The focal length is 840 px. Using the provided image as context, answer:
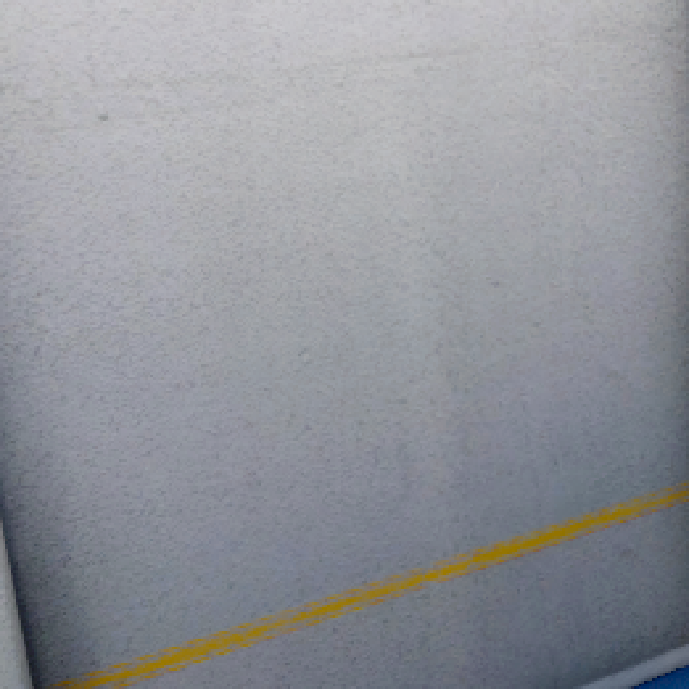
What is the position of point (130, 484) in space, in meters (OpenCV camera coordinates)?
(-0.86, 0.54, 4.02)

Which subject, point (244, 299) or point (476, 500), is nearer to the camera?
point (244, 299)

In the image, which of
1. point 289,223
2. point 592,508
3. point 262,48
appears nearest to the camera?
point 262,48

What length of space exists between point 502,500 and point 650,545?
0.98 meters

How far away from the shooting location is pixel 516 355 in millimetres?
4220

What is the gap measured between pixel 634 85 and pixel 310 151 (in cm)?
167

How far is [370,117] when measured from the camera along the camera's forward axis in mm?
3744

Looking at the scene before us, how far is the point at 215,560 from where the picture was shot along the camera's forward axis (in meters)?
4.20

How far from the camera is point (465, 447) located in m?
4.30

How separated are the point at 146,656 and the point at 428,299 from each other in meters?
1.95

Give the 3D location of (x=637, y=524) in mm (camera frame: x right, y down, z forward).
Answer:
(1607, 966, 4650)

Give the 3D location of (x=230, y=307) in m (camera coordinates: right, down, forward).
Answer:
(-0.47, -0.19, 3.88)

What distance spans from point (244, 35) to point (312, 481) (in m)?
2.03

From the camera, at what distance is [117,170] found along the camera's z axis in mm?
3624

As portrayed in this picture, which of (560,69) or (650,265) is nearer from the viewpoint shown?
(560,69)

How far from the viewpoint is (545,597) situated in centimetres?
465

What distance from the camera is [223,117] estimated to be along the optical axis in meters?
3.63

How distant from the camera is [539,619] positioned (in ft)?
15.3

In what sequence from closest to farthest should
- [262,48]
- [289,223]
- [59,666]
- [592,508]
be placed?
1. [262,48]
2. [289,223]
3. [59,666]
4. [592,508]

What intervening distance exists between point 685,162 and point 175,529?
2981mm

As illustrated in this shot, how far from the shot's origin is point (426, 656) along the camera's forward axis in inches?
180

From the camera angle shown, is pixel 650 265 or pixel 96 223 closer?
pixel 96 223

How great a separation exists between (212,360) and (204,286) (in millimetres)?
329
